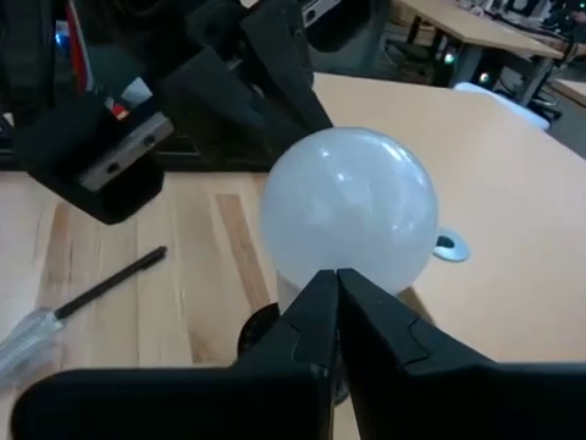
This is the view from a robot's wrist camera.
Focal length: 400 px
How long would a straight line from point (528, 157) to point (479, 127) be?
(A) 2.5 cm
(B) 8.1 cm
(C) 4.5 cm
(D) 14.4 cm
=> D
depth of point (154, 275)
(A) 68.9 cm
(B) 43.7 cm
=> B
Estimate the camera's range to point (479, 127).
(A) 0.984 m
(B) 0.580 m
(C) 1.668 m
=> A
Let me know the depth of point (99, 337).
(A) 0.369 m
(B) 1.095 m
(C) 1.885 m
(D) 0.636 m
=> A
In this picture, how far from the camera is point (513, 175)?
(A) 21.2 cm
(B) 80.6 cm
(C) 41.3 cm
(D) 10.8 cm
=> B
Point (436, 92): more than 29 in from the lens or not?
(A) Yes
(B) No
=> A
